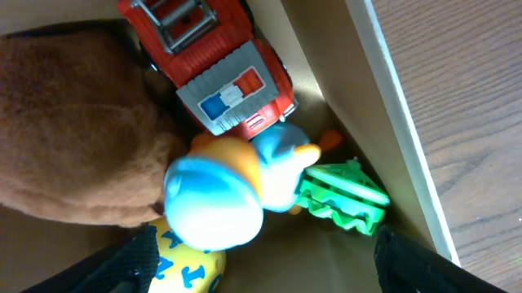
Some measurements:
The fingertips would come level with the red toy fire truck located at [222, 65] after a forward move of 4.4 centimeters.
The horizontal and vertical correction to target the brown plush located at [91, 142] is 7.1 centimeters to the left and 2.6 centimeters up.
Looking down the gripper's axis, the fingertips are behind the brown plush located at [91, 142] by 2.8 centimeters.
Centering the tool tip on the red toy fire truck located at [222, 65] calls for a sideways translation of 1.6 centimeters to the left.
